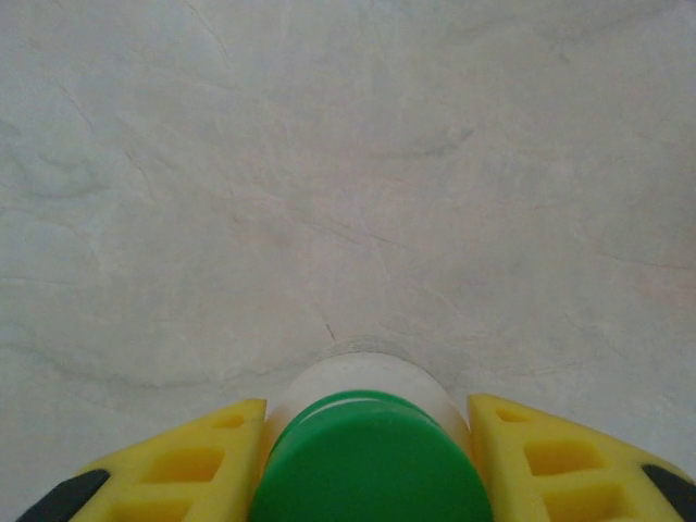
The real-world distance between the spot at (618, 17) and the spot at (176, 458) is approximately 31 cm.
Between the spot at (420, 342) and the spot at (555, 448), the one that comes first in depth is the spot at (555, 448).
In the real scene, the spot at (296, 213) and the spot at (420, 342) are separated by 10 cm, point to point.
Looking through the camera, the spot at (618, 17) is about 24 cm away.
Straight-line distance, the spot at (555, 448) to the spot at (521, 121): 22 cm.
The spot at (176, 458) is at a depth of 7 cm.
